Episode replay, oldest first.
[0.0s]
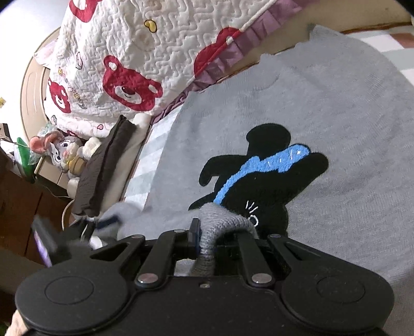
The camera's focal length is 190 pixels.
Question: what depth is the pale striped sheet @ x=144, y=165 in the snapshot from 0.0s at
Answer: 55 cm

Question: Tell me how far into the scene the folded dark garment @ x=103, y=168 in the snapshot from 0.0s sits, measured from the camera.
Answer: 52 cm

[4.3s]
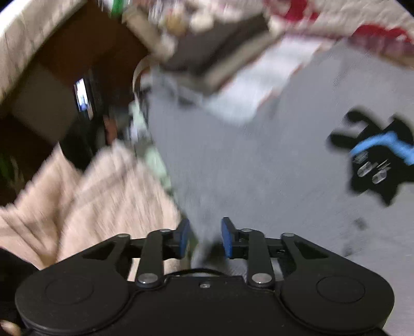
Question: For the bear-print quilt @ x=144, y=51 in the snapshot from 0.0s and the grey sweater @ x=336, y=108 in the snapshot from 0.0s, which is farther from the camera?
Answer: the bear-print quilt

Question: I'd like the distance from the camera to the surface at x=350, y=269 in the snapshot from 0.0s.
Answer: 5 cm

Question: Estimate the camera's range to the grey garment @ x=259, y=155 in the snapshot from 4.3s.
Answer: 34 cm

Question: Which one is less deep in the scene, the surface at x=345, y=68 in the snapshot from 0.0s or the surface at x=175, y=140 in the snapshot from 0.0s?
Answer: the surface at x=345, y=68 in the snapshot from 0.0s

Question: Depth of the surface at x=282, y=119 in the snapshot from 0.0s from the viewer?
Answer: 26 cm

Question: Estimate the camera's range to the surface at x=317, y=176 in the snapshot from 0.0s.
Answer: 19 cm

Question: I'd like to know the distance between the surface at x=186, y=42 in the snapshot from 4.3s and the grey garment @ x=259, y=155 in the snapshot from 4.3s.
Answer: 50 cm

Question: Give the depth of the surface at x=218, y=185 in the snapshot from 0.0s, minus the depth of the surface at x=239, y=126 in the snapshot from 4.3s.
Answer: -12 cm

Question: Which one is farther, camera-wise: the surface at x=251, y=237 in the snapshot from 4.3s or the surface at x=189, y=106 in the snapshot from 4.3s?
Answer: the surface at x=189, y=106 in the snapshot from 4.3s

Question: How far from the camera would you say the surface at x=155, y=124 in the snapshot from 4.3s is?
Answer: 58 cm

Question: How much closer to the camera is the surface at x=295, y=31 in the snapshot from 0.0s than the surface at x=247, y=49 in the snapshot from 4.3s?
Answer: 18 cm

